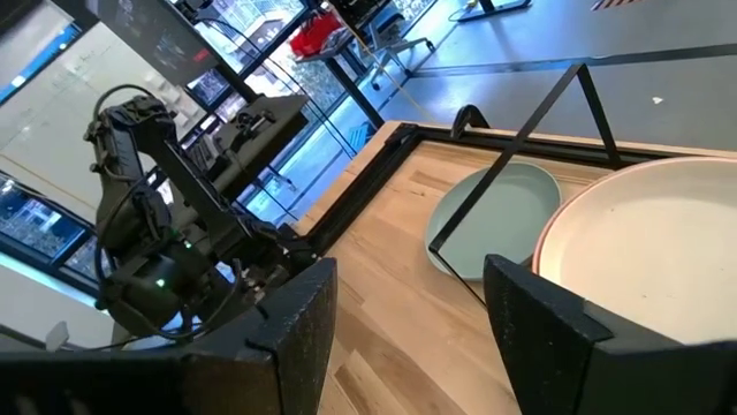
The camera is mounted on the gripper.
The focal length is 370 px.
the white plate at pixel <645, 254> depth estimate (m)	0.318
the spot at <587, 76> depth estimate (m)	0.317
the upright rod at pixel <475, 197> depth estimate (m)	0.292
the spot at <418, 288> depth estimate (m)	0.513
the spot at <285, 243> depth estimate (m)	0.727
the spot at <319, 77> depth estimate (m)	3.427
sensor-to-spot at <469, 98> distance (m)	2.621
